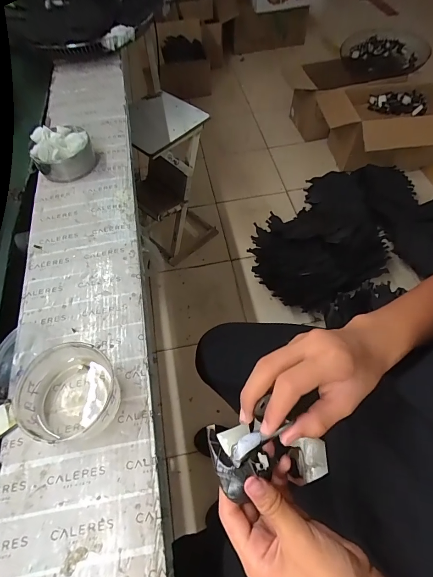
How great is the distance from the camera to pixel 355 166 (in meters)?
1.780

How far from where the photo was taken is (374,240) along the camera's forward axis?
1.508m

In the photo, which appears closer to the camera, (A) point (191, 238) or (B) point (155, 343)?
(B) point (155, 343)

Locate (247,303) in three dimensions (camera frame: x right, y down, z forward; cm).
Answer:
(14.0, 7.0, 151.2)

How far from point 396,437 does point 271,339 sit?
1.223ft

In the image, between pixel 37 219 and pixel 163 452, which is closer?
pixel 37 219

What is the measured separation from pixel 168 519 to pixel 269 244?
1.127 m

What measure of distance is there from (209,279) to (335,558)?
1.385 meters

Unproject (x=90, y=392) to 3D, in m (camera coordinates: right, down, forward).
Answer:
(-0.172, 0.141, 0.448)

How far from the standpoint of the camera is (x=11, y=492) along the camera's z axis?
0.399m

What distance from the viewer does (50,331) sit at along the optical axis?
0.508 m

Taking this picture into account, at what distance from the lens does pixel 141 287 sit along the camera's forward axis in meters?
0.551

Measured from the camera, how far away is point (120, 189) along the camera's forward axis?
678 mm

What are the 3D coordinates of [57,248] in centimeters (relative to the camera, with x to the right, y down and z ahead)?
(-29.0, -7.3, 60.1)

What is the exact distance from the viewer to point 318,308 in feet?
4.496

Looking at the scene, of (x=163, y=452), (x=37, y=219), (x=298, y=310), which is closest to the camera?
(x=37, y=219)

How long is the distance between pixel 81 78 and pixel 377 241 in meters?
1.313

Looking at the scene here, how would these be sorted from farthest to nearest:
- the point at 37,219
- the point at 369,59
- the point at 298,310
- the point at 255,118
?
the point at 255,118 > the point at 369,59 > the point at 298,310 > the point at 37,219

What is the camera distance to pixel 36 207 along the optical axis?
65.6 centimetres

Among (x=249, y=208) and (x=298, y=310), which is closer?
(x=298, y=310)

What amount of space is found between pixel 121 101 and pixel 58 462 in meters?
0.848

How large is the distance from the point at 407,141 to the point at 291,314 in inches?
44.37

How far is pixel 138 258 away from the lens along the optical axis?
58.3cm
